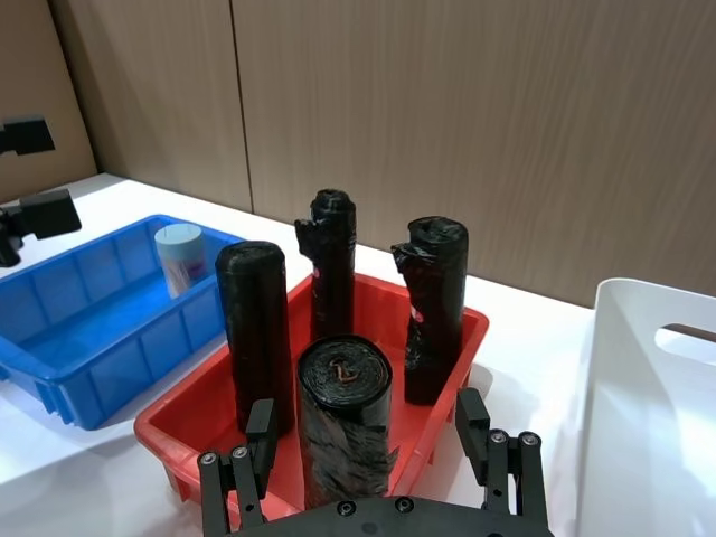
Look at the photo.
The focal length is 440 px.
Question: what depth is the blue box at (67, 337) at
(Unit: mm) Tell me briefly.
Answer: Roughly 449 mm from the viewpoint.

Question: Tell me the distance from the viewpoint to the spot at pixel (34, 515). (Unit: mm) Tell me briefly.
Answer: Looks like 300 mm.

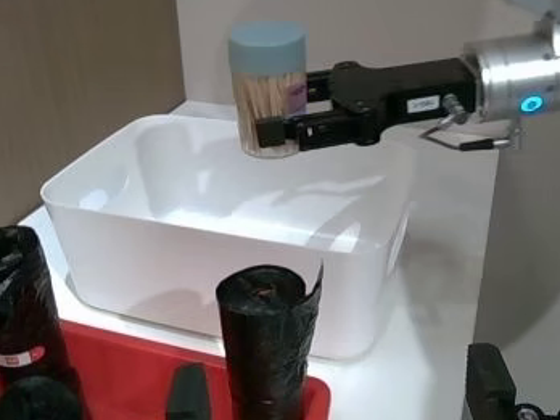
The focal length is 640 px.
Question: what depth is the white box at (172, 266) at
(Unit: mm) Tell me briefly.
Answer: Roughly 508 mm from the viewpoint.

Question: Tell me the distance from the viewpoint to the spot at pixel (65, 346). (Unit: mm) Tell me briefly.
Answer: Looks like 439 mm.

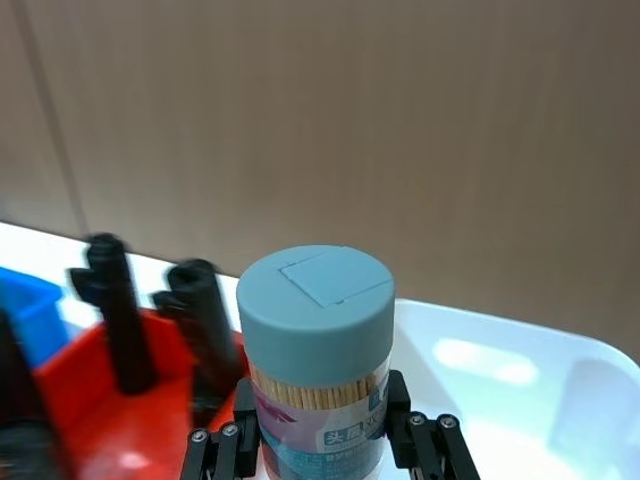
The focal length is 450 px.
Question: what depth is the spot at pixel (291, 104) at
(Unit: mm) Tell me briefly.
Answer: Roughly 482 mm from the viewpoint.

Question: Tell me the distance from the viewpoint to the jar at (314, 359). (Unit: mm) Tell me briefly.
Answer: Looks like 113 mm.

